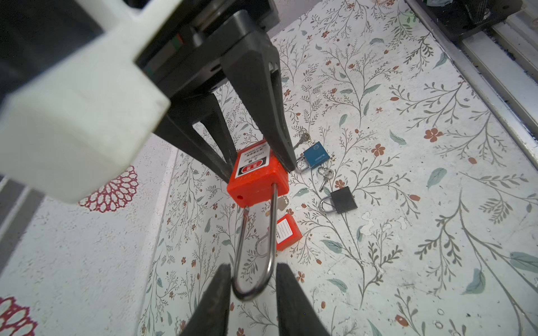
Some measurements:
forward gap from fingertips along the tool axis to the key at (327, 174): 21.5 cm
the key at (327, 174) side relative to gripper (left/right): right
